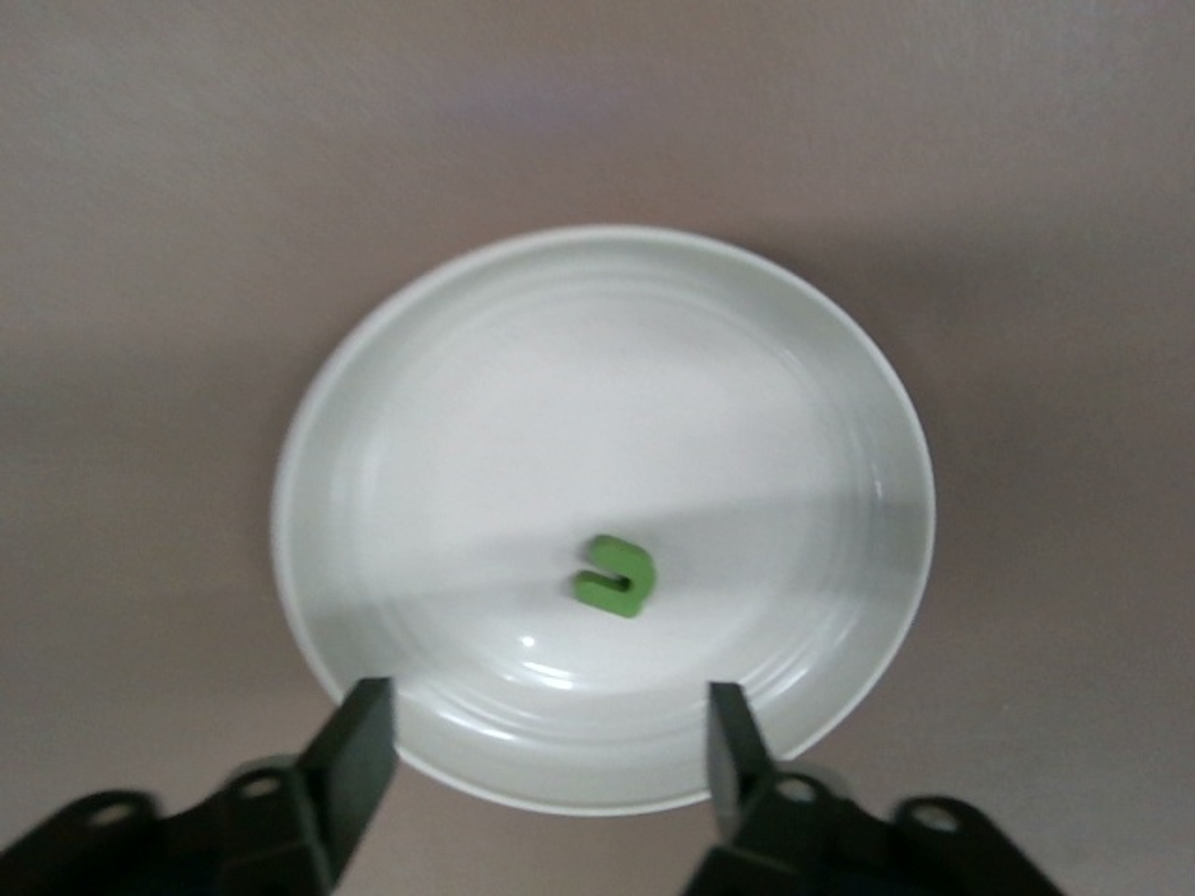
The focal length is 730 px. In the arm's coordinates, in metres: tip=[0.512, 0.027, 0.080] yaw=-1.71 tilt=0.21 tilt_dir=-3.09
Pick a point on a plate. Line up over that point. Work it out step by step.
Plate: pixel (645, 387)
Where the gripper would land: (557, 556)
Offset right in the picture ~ 0.028 m
Offset up in the picture ~ 0.056 m
Picture right, in the arm's axes = (cos(yaw), sin(yaw)) = (cos(-1.71), sin(-1.71)) = (-0.139, -0.990)
Picture up, in the arm's axes = (-sin(yaw), cos(yaw)) = (0.990, -0.139)
Move = offset right * picture right + offset up * picture up = 0.028 * (-0.139, -0.990) + 0.056 * (0.990, -0.139) = (0.052, -0.036) m
Goal = tip + move = (0.512, 0.027) + (0.052, -0.036) = (0.564, -0.009) m
Length of the move = sqrt(0.052**2 + (-0.036)**2) = 0.063 m
Lined up to begin with (within 0.02 m)? 0.063 >= 0.02, so no
